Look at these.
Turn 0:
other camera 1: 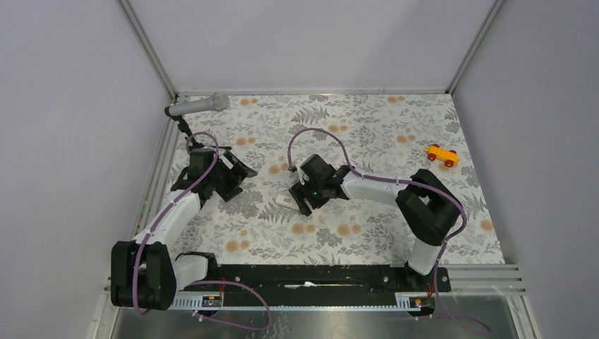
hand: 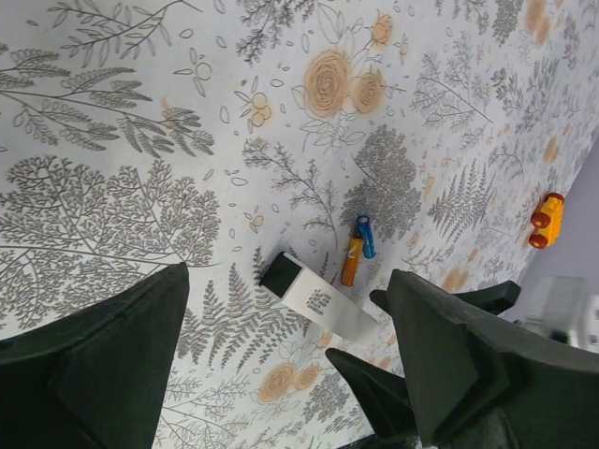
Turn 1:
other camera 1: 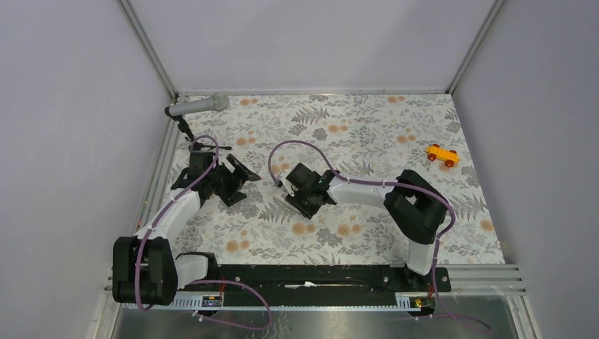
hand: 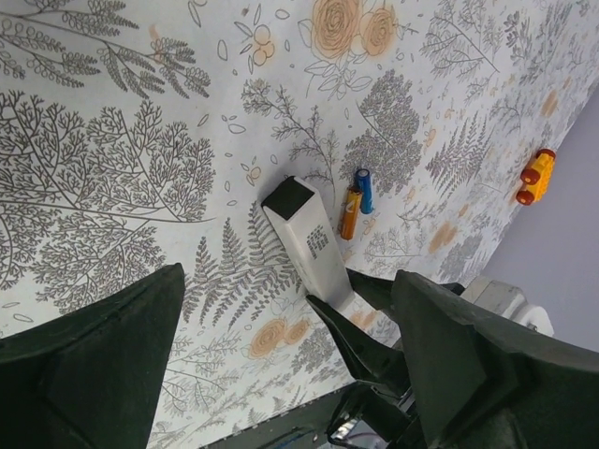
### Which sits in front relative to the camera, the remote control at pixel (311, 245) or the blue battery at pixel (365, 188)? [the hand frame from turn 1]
The remote control

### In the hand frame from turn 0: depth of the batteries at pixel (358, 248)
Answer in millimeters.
327 mm

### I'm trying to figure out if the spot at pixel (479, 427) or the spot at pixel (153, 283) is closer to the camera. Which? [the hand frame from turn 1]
The spot at pixel (479, 427)

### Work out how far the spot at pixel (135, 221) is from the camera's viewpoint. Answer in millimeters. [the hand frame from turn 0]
194 mm

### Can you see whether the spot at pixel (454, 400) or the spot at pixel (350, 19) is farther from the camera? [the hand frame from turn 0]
The spot at pixel (350, 19)

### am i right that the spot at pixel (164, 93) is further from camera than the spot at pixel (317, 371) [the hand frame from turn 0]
Nope

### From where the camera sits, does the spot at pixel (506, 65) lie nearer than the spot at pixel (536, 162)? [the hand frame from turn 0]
Yep

